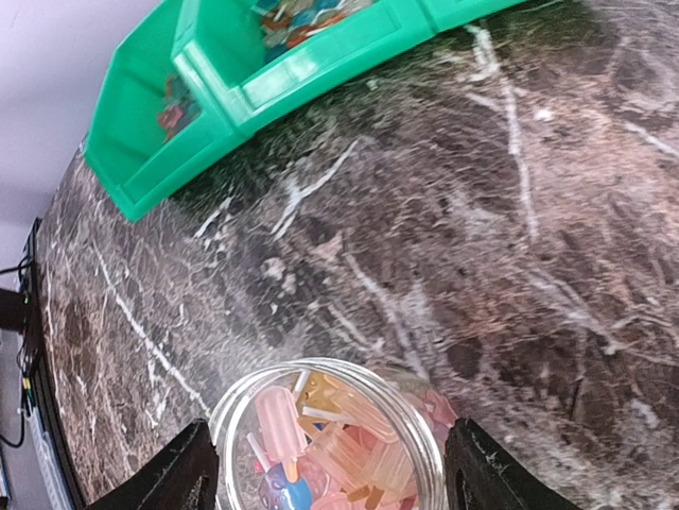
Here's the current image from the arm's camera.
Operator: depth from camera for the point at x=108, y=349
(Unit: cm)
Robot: 27.5 centimeters.
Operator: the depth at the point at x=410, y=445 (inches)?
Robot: 4.2 inches.
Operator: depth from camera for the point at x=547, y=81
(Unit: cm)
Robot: 14.4 centimeters.
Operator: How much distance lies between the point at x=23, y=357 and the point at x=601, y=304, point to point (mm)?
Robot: 629 millimeters.
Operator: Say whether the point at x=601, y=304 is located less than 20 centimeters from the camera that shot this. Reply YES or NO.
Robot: YES.
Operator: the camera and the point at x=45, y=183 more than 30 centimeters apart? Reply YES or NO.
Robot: YES.
